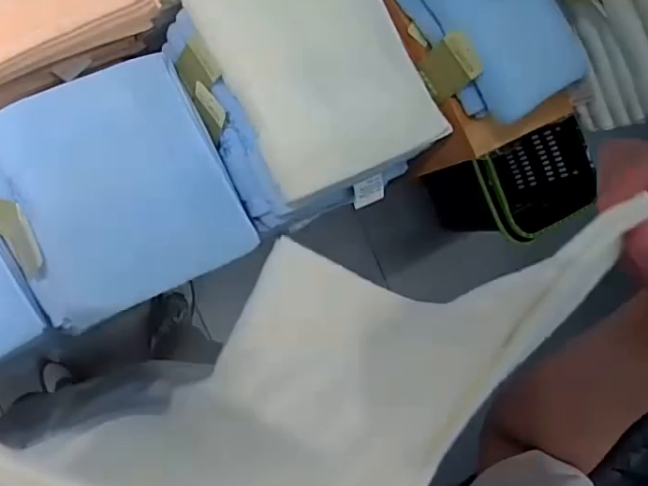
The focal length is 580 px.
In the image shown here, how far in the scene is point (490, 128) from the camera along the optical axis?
0.49m

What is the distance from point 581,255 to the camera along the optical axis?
7.17 inches

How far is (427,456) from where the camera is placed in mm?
155

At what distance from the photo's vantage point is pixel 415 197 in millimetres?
2018

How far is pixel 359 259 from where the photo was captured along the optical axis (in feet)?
6.45

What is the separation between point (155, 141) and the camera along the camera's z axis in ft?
1.43

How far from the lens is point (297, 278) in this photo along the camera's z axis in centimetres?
43.9

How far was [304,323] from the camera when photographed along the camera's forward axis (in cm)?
41.6

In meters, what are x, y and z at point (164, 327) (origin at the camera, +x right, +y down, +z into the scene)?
(-0.389, 0.205, 1.357)

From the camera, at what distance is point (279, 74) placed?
41.6 cm
